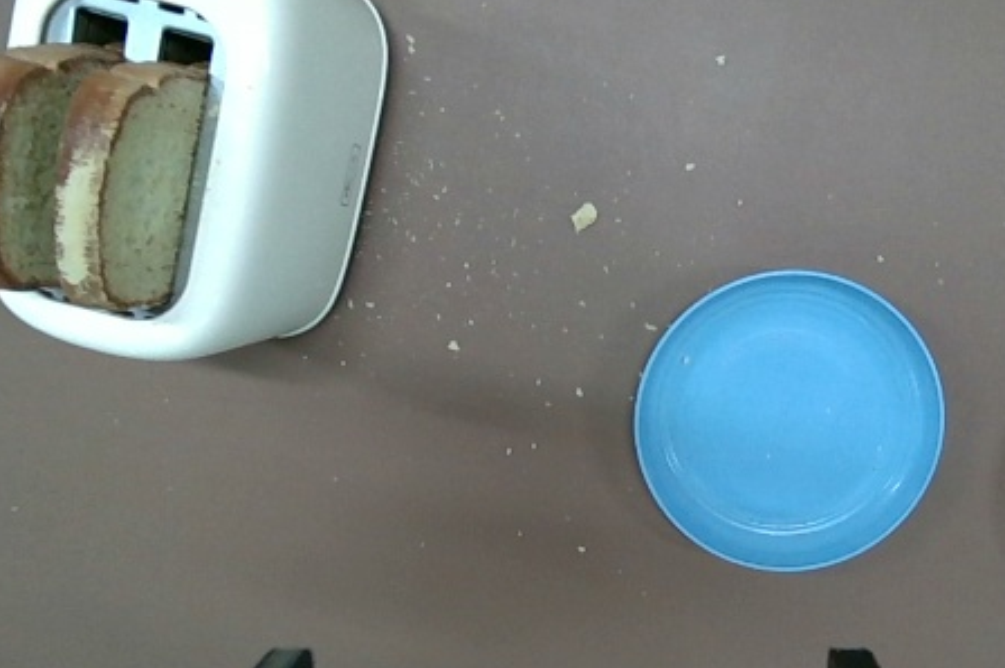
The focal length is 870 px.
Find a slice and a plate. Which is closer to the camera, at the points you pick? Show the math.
Slice: pixel (135, 117), depth: about 35.2 cm
Plate: pixel (788, 397), depth: about 57.3 cm
Depths: 35.2 < 57.3
Answer: slice
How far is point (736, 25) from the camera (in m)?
0.545
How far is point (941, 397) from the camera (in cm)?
55.0
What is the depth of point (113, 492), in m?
0.601
